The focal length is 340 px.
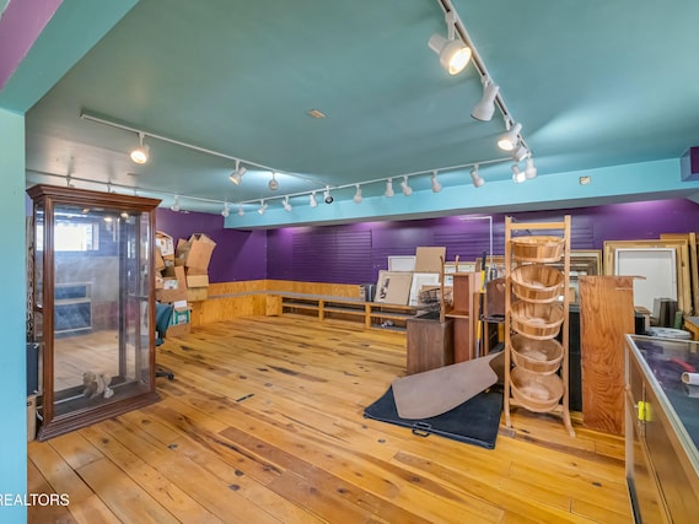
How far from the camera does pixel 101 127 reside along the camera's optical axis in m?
2.83

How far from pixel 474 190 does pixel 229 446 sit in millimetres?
4279

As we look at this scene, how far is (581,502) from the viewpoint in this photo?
76.2 inches

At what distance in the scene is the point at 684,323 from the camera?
3447 mm

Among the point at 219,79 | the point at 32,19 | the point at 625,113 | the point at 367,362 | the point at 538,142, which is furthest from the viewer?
the point at 367,362

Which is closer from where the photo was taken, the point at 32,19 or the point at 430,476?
the point at 32,19

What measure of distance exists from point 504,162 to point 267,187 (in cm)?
334

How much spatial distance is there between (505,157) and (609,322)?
1901 mm

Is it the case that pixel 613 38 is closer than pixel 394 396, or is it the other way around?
pixel 613 38

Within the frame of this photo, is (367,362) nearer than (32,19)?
No

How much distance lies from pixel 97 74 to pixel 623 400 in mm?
4328

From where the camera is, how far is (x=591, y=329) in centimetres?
277

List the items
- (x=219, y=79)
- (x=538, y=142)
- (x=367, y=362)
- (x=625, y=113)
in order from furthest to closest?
(x=367, y=362), (x=538, y=142), (x=625, y=113), (x=219, y=79)

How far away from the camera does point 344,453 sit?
8.10 ft

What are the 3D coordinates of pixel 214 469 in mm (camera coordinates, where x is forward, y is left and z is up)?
(2285, 913, -1402)

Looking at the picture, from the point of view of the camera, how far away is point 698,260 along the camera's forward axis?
4.07 metres

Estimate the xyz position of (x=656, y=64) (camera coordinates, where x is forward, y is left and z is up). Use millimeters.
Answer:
(1921, -1759, 1133)

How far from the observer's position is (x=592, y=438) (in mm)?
2626

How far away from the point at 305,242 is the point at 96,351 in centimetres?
499

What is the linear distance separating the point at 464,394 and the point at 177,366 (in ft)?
11.8

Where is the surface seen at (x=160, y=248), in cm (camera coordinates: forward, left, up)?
(631, 353, 25)

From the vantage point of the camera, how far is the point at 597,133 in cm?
294

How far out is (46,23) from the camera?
3.54 ft
